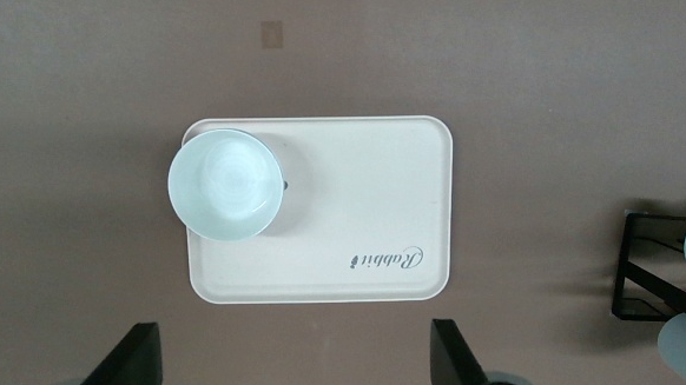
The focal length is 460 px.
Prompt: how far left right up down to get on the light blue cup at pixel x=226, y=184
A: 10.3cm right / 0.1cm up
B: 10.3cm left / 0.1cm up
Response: B

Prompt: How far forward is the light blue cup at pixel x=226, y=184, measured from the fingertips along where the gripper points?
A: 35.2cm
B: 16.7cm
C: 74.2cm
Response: A

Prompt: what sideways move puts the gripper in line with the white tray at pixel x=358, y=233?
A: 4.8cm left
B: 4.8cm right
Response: B

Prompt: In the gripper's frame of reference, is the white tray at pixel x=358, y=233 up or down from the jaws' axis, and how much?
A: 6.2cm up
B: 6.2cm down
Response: B

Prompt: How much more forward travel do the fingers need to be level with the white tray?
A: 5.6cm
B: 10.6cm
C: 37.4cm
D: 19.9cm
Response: C

